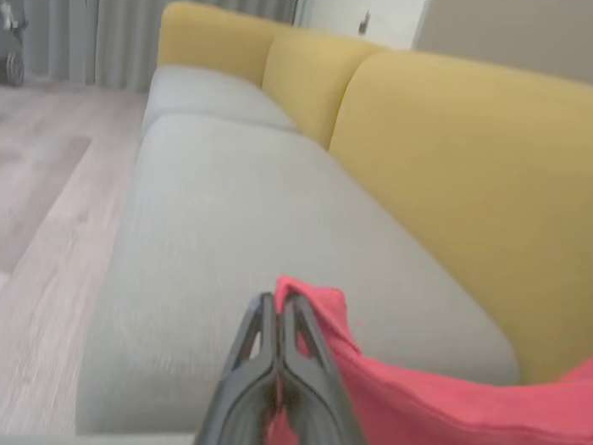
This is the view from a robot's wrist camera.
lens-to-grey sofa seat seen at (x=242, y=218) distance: 67 cm
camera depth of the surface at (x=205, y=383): 40 cm
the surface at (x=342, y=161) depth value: 134 cm
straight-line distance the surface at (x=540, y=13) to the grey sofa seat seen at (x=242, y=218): 99 cm
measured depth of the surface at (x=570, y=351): 55 cm
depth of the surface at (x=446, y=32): 149 cm
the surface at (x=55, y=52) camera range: 305 cm
